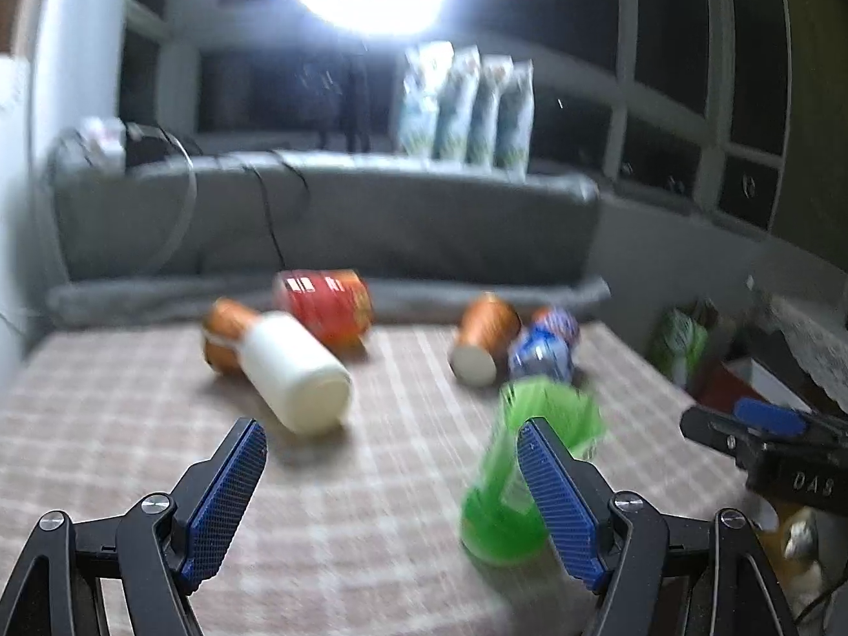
If I poke the left side of the red cup @ 329,305, as seen in the image, does it move closer to the brown cup @ 481,337?
A: no B: yes
Answer: B: yes
Scanning the image like a line of English text, which would you come to first, the white cup @ 297,379 or the brown cup @ 481,337?
A: the brown cup B: the white cup
Answer: B: the white cup
Turn the picture a quarter turn clockwise: would the red cup @ 329,305 be below or above the green cup @ 502,524?
A: above B: below
Answer: A: above
